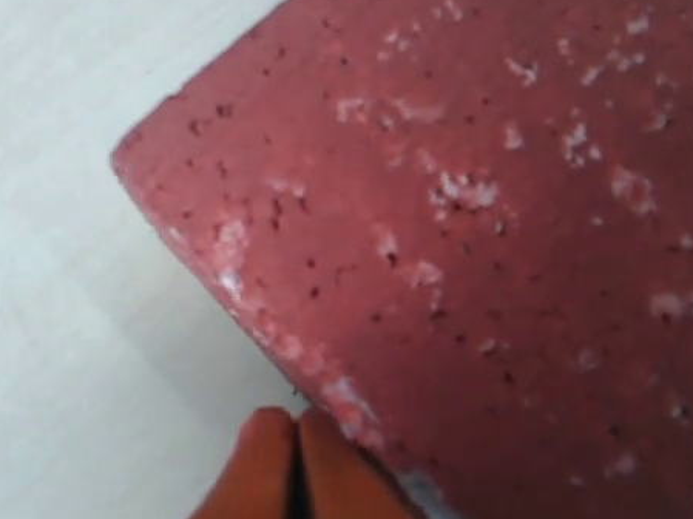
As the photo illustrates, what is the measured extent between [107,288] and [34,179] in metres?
0.03

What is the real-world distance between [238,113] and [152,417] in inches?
2.54

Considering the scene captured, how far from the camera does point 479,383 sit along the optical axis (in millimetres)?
103

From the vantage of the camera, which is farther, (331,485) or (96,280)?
(96,280)

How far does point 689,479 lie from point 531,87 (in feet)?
0.18

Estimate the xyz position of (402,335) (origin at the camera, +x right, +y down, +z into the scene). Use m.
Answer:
(0.007, 0.010, 0.103)

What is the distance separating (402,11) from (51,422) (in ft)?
0.32

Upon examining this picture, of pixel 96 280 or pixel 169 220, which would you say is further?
pixel 96 280

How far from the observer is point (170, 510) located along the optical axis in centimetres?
14.0

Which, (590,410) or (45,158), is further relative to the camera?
(45,158)

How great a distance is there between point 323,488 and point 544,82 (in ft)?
0.21

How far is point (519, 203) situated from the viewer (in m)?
0.11

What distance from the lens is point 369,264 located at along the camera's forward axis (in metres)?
0.10

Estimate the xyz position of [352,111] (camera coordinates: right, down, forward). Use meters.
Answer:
(0.001, -0.021, 0.109)

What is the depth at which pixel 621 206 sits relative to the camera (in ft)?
0.35

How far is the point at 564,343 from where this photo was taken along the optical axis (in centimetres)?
10.4

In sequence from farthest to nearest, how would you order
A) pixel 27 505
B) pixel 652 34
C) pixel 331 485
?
pixel 27 505 > pixel 652 34 > pixel 331 485

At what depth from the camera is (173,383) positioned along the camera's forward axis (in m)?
0.14

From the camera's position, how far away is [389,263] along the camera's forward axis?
105 millimetres

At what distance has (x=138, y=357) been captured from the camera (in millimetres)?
144

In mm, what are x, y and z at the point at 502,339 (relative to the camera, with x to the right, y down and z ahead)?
(21, 11, 104)

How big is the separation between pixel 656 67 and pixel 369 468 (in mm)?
69

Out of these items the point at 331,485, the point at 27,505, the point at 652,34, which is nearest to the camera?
the point at 331,485
